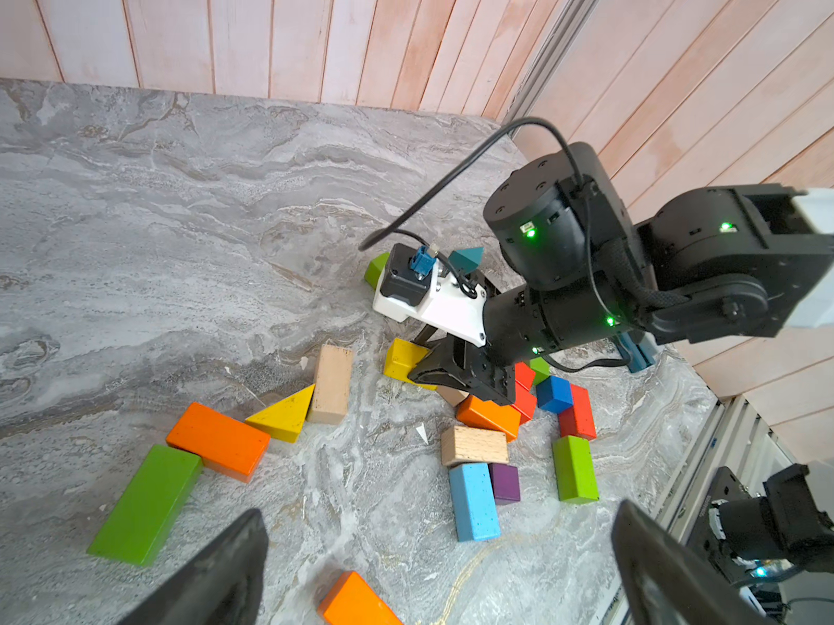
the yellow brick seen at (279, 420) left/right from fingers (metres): left: 0.122
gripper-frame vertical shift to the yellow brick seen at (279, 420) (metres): down: 0.097
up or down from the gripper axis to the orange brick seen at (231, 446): down
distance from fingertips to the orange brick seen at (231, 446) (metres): 0.213
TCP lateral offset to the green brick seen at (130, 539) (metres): left: 0.181
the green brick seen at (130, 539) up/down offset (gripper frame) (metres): down: 0.112
